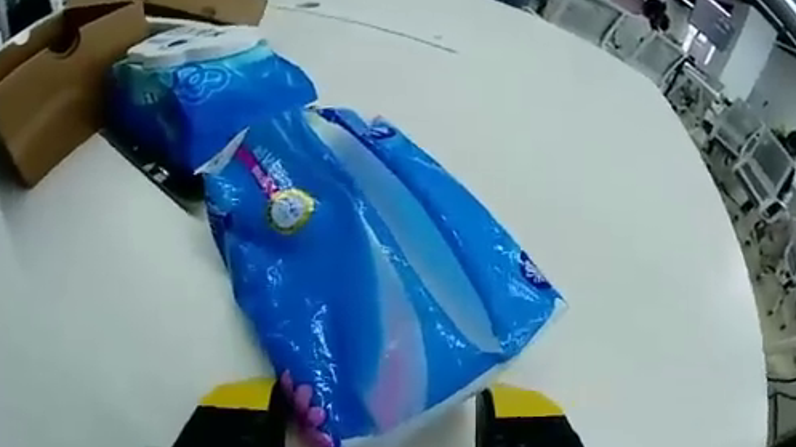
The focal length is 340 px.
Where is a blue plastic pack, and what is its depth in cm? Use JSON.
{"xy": [386, 293], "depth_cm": 9.1}
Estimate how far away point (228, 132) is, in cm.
15.9
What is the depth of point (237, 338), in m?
0.13
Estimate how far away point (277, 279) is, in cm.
10.6
